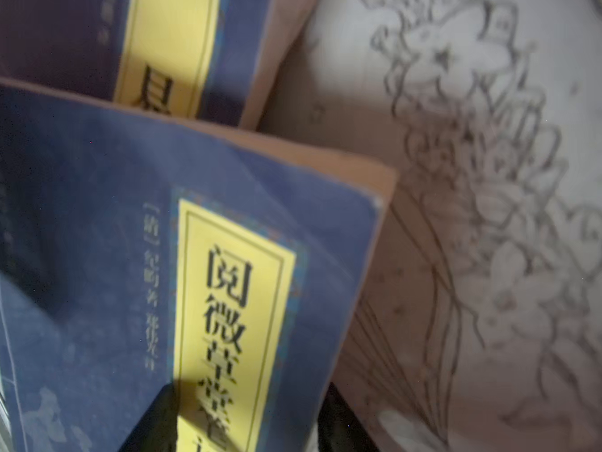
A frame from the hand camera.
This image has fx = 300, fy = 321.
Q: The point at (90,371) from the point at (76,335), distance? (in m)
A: ~0.014 metres
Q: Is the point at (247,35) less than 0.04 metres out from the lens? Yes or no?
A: no
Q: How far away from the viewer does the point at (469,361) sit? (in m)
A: ~0.084 metres
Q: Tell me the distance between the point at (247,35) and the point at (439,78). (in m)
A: ~0.045 metres
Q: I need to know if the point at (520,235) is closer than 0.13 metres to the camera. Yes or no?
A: yes
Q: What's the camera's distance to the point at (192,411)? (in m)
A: ~0.085 metres
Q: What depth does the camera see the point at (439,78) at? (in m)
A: ~0.077 metres
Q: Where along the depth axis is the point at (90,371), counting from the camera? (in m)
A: ~0.096 metres
